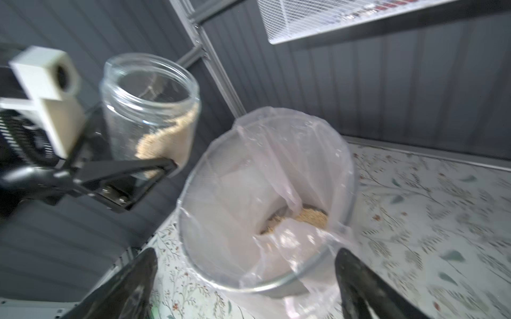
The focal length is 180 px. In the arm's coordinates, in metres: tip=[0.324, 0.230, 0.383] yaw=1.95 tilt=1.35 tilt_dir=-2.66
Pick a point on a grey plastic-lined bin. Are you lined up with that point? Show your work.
Grey plastic-lined bin: at (276, 287)
Where the gripper would land, going straight down: below the picture
Gap right in the picture ≈ -0.015 m
Gap up in the picture ≈ 0.013 m
Picture right, in the arm's axes = (cos(yaw), sin(yaw)) = (cos(1.95), sin(1.95)) = (-0.370, 0.929)
Picture up, in the arm's axes = (-sin(yaw), cos(yaw)) = (-0.929, -0.370)
Move = gap right × picture right + gap up × picture up = -0.015 × (-0.370, 0.929) + 0.013 × (-0.929, -0.370) = (-0.007, -0.019) m
Target = tip + move = (0.324, 0.230) + (-0.007, -0.019) = (0.317, 0.211) m
Length of the move = √((-0.007)² + (-0.019)²) = 0.02025 m
Lined up (within 0.02 m)? 0.02025 ≥ 0.02, so no
